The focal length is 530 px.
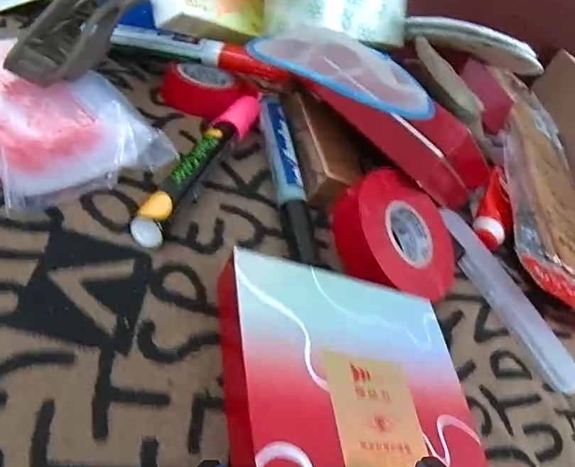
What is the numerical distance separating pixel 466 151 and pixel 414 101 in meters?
0.06

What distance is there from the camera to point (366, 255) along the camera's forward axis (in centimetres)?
24.4

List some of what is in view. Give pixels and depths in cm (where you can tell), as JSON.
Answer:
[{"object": "flat red box", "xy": [345, 373], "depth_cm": 16.9}, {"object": "red tape roll", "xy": [394, 231]}, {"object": "snack bag", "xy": [551, 202], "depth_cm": 34.5}, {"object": "grey flat stick", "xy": [515, 316], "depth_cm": 28.9}]

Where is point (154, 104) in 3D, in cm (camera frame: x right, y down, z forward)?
(-7.7, -7.7, 29.7)

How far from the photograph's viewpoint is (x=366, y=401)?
0.16 metres

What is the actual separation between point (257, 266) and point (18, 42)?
15.0cm

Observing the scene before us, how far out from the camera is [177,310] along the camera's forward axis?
0.20m

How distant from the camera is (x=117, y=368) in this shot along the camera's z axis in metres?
0.17

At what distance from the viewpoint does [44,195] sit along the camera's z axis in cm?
20.2

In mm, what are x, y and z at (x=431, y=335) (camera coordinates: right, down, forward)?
(57, 40, 202)

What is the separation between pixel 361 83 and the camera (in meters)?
0.22

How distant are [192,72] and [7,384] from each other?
215mm

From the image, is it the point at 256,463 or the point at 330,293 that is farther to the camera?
the point at 330,293

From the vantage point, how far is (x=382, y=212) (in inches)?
10.21

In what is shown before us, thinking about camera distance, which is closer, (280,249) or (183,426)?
(183,426)

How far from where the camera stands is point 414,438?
0.16m

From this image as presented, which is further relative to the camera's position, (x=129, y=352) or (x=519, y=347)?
(x=519, y=347)

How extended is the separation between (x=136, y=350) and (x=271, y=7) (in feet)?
0.75
